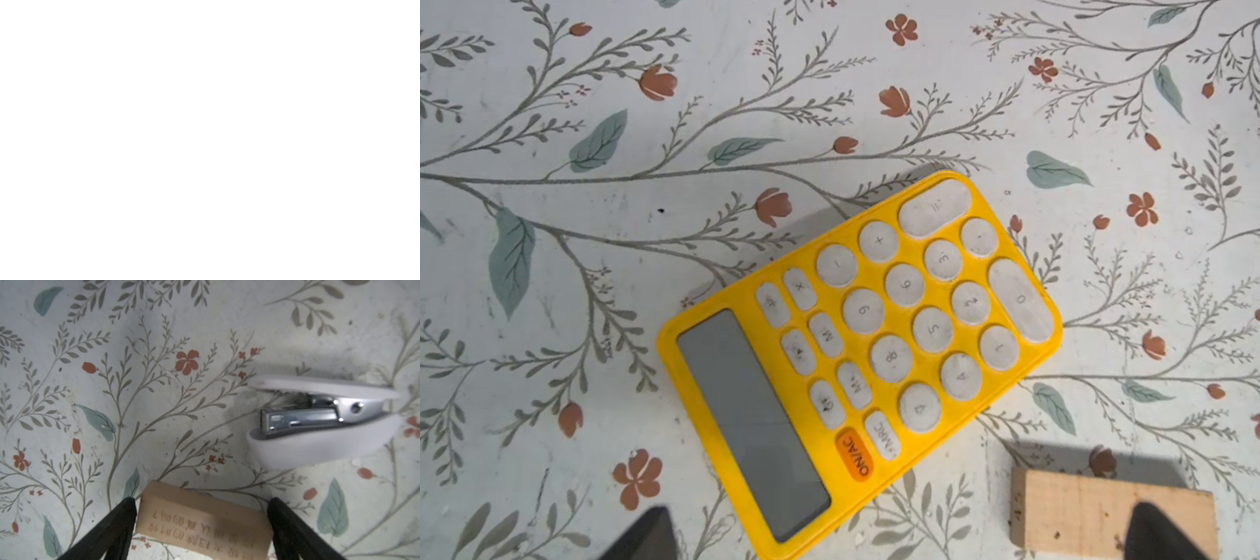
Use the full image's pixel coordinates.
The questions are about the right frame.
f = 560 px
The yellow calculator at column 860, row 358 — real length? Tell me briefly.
Around 140 mm, longest side.

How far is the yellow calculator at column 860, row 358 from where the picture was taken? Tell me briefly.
206 mm or so.

